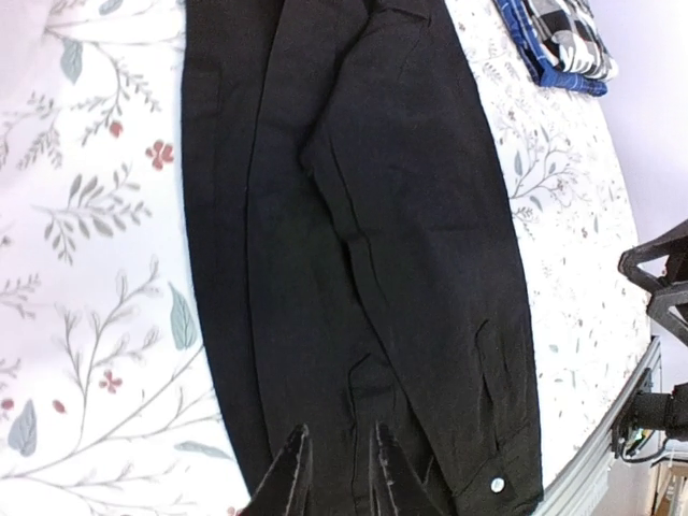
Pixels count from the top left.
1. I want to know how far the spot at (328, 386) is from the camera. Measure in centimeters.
Roughly 19.8 centimeters from the viewpoint.
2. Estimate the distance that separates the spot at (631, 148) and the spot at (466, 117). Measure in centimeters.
roughly 50.4 centimeters
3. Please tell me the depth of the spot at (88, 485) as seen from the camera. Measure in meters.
Roughly 0.134 meters from the viewpoint.
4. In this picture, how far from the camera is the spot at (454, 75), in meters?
About 0.291 meters.
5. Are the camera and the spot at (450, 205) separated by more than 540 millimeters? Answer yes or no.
No.
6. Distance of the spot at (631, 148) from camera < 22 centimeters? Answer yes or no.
No.
